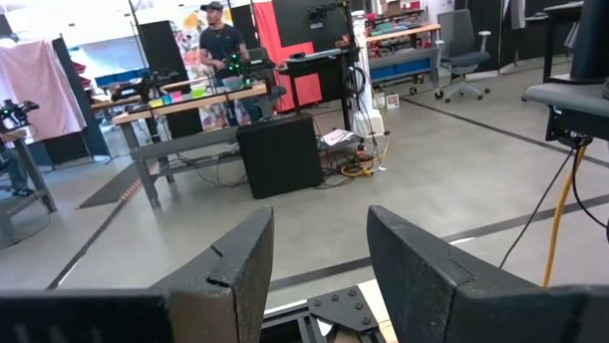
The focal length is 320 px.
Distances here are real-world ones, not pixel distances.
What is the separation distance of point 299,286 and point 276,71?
7.056 feet

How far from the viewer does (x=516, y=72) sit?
506.1 centimetres

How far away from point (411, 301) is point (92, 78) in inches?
215.84

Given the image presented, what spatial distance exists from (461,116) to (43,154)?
518.5 cm

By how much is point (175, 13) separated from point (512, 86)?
465.7cm

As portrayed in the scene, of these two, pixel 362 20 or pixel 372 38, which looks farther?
pixel 372 38

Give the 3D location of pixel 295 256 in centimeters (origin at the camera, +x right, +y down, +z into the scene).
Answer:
(-5.2, 48.1, 183.4)

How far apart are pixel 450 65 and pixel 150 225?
3.994 meters

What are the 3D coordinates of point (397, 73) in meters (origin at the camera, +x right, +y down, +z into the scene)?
(1.236, -1.311, 4.326)

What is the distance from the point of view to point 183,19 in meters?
4.309

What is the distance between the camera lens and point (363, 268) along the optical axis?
64.92 inches

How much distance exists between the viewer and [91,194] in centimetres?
330.5

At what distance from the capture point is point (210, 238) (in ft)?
7.130

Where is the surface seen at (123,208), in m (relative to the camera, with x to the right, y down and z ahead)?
(-1.621, 0.334, 2.849)

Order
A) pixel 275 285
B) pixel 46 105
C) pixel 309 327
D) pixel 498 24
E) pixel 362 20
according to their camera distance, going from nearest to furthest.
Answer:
pixel 309 327, pixel 275 285, pixel 362 20, pixel 46 105, pixel 498 24

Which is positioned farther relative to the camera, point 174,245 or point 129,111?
point 129,111

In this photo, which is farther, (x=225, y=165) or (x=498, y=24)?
(x=498, y=24)

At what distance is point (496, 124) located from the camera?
319.2 cm

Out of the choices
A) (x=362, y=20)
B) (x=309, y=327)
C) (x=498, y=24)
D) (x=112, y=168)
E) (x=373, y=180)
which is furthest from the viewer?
(x=498, y=24)

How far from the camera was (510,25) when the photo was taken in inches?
186.09

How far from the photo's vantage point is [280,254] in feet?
6.161

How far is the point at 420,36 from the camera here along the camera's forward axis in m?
4.397

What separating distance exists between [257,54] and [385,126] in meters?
1.665
